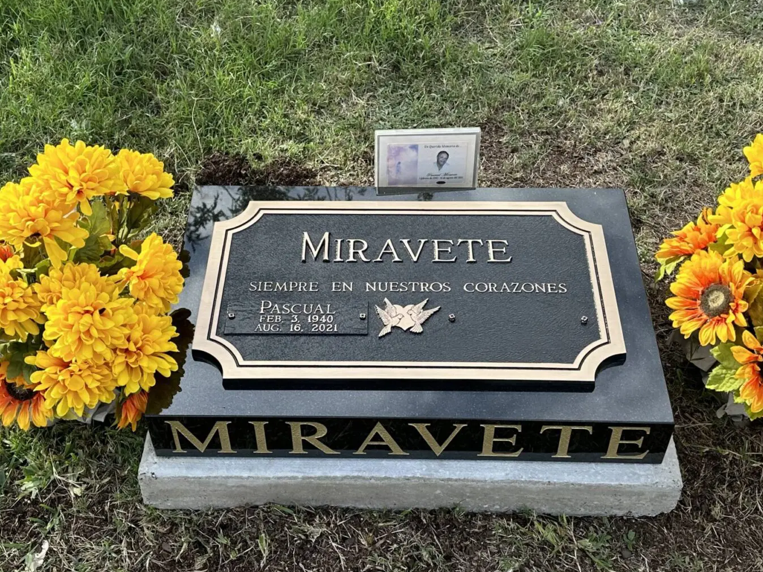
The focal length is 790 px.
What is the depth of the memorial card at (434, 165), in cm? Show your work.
Opposite edges: (374, 162), (478, 159)
Physical span: about 35.4 cm
Span in the image = sqrt((478 - 374)^2 + (162 - 159)^2) = 104 px
Distance = focal length * physical span / span in the image = 790 * 35.4 / 104 = 268.9 cm
